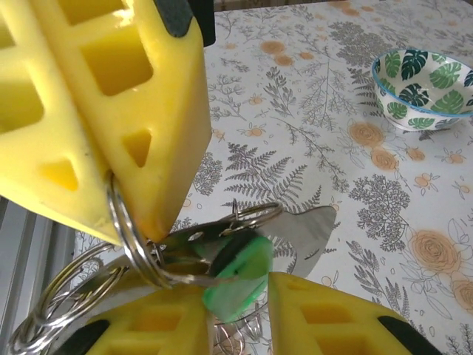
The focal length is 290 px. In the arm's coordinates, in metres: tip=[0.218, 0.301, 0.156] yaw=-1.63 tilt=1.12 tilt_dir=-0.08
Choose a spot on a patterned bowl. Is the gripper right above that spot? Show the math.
Patterned bowl: at (424, 88)
Going straight down, the gripper lands at: (242, 287)
Offset right in the picture ~ 0.243 m
Offset up in the picture ~ 0.282 m
Picture right, in the arm's axes = (cos(yaw), sin(yaw)) = (cos(-1.63), sin(-1.63)) = (-0.059, -0.998)
Picture up, in the arm's axes = (-sin(yaw), cos(yaw)) = (0.998, -0.059)
Move = offset right * picture right + offset up * picture up = 0.243 * (-0.059, -0.998) + 0.282 * (0.998, -0.059) = (0.267, -0.259) m
Goal = tip + move = (0.218, 0.301) + (0.267, -0.259) = (0.485, 0.042) m
Distance to move = sqrt(0.267**2 + (-0.259)**2) = 0.372 m
Lined up (within 0.02 m)? 0.372 >= 0.02, so no
